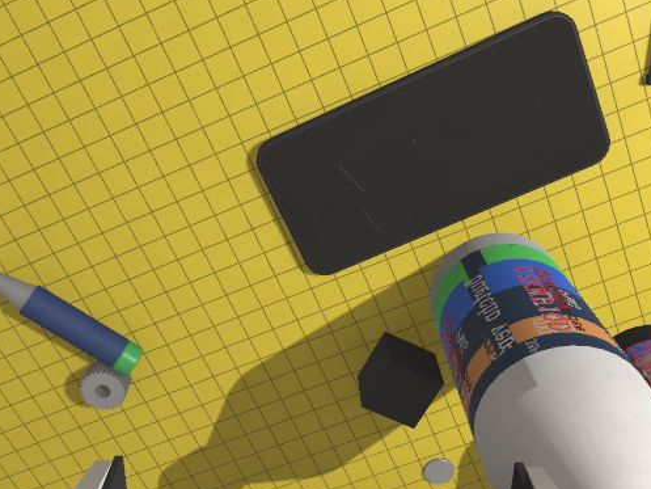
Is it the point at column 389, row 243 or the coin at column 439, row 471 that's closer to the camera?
point at column 389, row 243

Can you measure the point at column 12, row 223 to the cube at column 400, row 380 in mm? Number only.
216

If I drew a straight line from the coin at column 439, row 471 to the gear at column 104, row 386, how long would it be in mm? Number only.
203

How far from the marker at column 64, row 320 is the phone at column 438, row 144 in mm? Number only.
210

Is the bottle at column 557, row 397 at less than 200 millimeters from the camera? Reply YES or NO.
NO

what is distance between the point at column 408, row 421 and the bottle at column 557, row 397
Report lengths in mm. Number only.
144

